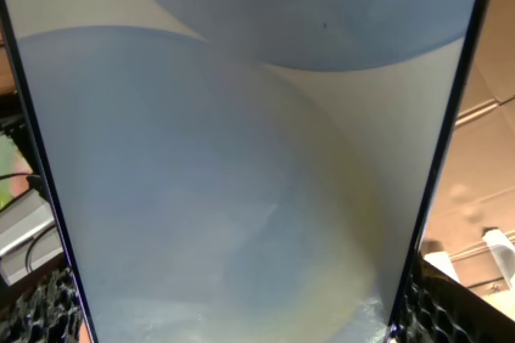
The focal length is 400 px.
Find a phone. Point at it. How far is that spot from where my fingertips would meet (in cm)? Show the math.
Where the fingertips would meet: pixel (244, 274), depth: about 9.5 cm
Phone: pixel (242, 49), depth: about 6.3 cm
Forward = object depth - fingertip depth = 6.3 - 9.5 = -3.2 cm
Right of the fingertips: about 0.0 cm
Down from the fingertips: about -4.7 cm
Straight-line distance = sqrt(forward^2 + right^2 + down^2) = sqrt((-3.2)^2 + 0.0^2 + (-4.7)^2) = 5.7 cm
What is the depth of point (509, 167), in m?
0.87
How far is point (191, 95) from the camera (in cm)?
6.7
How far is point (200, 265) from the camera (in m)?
0.08
